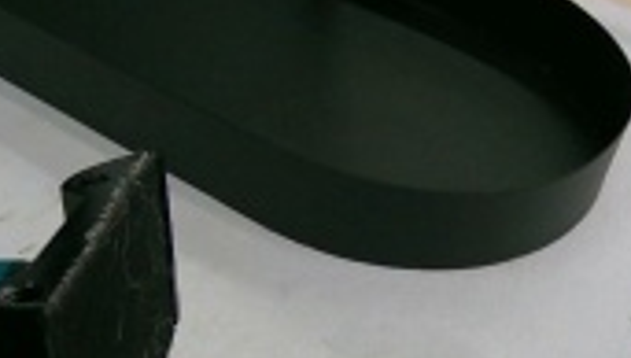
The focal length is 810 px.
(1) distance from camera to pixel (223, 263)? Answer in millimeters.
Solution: 220 millimeters.
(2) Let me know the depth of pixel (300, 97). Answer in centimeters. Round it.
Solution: 29 centimeters.
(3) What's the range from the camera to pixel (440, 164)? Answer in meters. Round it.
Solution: 0.27 meters.
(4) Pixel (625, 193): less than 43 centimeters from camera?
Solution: Yes.
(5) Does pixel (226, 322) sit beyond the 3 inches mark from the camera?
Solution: Yes.
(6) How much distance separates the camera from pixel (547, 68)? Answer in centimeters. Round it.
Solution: 31 centimeters.
